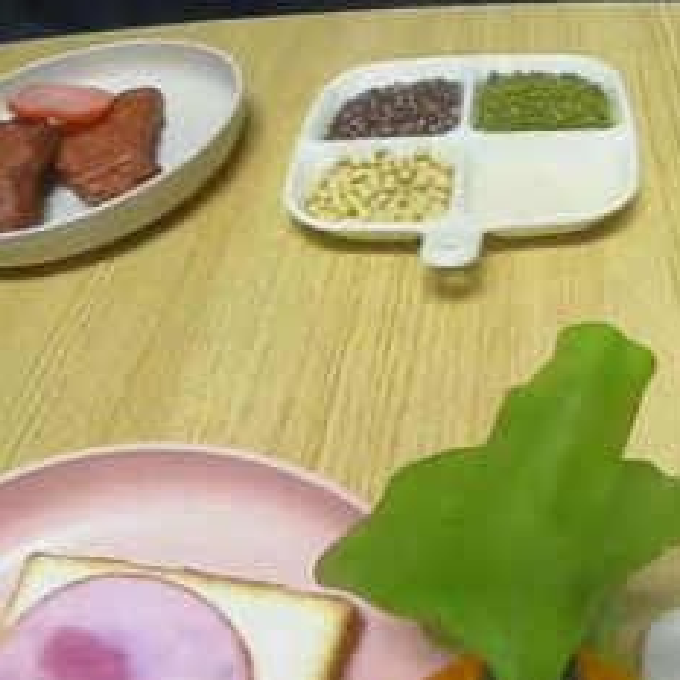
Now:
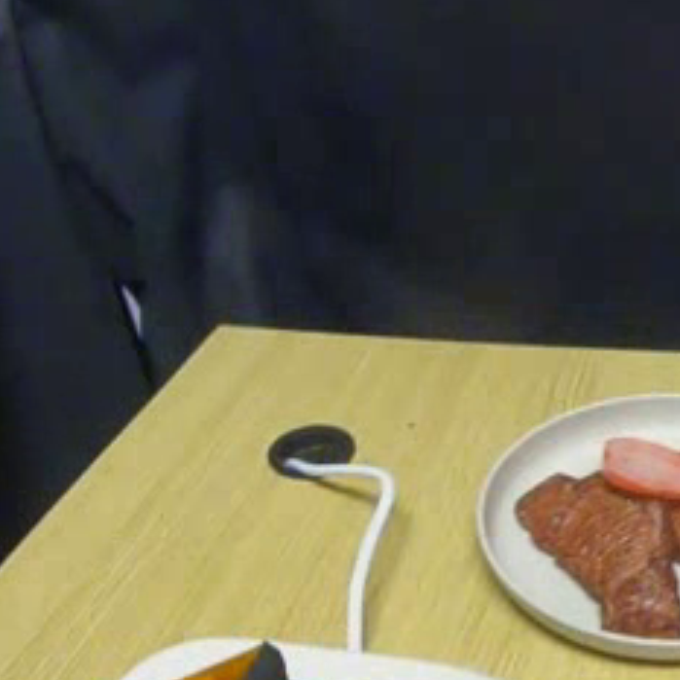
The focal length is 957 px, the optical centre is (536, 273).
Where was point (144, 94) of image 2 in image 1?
out of view
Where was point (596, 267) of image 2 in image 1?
out of view
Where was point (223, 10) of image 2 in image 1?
out of view
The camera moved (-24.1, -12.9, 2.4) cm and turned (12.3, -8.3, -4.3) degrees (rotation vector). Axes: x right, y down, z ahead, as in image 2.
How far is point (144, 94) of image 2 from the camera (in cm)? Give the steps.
Same point in image 1: out of view, so can't triangulate
Depth ≈ 80.7 cm
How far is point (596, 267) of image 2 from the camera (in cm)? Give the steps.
Same point in image 1: out of view, so can't triangulate
Depth ≈ 77.3 cm
